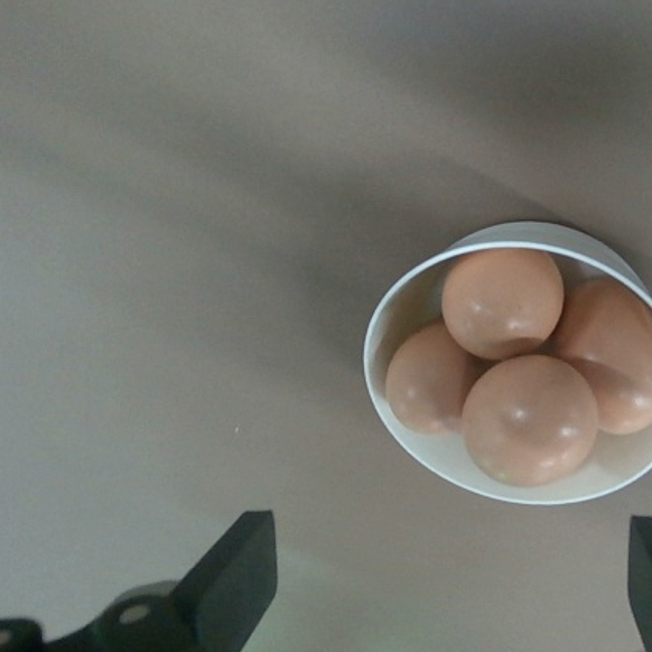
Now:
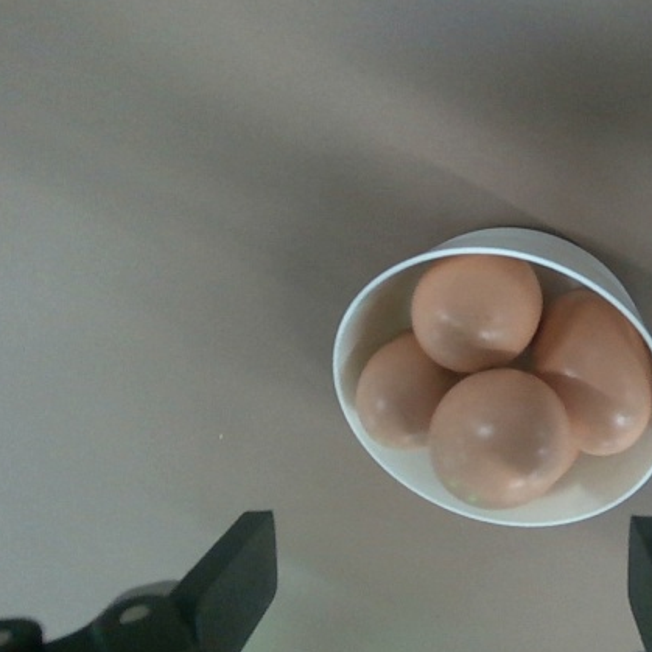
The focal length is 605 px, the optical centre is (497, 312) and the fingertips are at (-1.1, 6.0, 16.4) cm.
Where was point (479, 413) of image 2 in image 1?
[514, 397]
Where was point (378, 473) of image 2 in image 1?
[396, 461]
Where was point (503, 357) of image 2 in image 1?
[530, 344]
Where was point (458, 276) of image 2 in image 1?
[487, 269]
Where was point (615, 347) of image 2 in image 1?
[634, 332]
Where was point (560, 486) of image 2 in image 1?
[584, 464]
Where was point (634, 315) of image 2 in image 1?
out of view
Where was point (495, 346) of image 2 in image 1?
[524, 334]
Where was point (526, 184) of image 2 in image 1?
[541, 179]
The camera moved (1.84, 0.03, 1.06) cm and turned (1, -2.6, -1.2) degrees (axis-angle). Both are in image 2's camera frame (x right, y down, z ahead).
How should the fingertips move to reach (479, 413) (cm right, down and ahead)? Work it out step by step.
Match in image 1: (514, 397)
Lens distortion: small
With the camera's turn undone = (514, 397) rotated by (-1, 2.6, 1.2) degrees = (540, 409)
Disparity in x = 540 - 479 = 61 px
Pixels from centre = 540 - 497 = 43 px
Depth = (focal length · move right - pixels from centre · move ahead) / disparity = (605 · 1.84 - 43 · 1.06) / 61 = (1113.2 - 45.58) / 61 = 1067.62 / 61 = 17.5 cm
Right of the camera = (x - centre x) · depth / focal length = (479 - 497) · 17.5 / 605 = -0.5 cm
Down from the camera = (y - centre y) · depth / focal length = (413 - 312) · 17.5 / 605 = 2.9 cm
Offset = (right, down, depth) - fingertips = (-0.5, 2.9, 17.5) - (-1.1, 6.0, 16.4) = (0.6, -3.1, 1.1) cm
Between the fingers? no
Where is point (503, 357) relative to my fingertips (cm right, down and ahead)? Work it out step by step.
Match in image 1: (530, 344)
Lens distortion: small
With the camera's turn undone = (530, 344) rotated by (-1, 2.6, 1.2) degrees = (557, 356)
Disparity in x = 557 - 503 = 54 px
Pixels from centre = 557 - 497 = 60 px
Depth = (focal length · move right - pixels from centre · move ahead) / disparity = (605 · 1.84 - 60 · 1.06) / 54 = (1113.2 - 63.6) / 54 = 1049.6 / 54 = 19.4 cm
Right of the camera = (x - centre x) · depth / focal length = (503 - 497) · 19.4 / 605 = 0.2 cm
Down from the camera = (y - centre y) · depth / focal length = (357 - 312) · 19.4 / 605 = 1.4 cm
Offset = (right, down, depth) - fingertips = (0.2, 1.4, 19.4) - (-1.1, 6.0, 16.4) = (1.3, -4.6, 3.0) cm
Between the fingers? no
